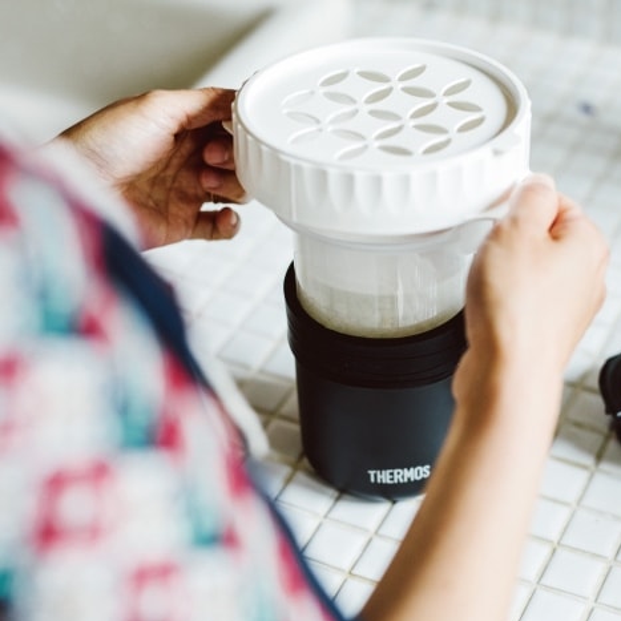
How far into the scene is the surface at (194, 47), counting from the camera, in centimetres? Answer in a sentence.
The distance from the camera to the surface at (194, 47) is 131cm.

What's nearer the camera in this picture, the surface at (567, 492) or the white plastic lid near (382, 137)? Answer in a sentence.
When the surface at (567, 492) and the white plastic lid near (382, 137) are compared by distance to the camera, the closer is the white plastic lid near (382, 137).

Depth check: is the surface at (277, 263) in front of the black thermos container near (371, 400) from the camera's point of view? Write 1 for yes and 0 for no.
0

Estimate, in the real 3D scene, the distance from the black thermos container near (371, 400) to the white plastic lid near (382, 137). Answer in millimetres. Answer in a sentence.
The white plastic lid near (382, 137) lies at a distance from the black thermos container near (371, 400) of about 144mm.

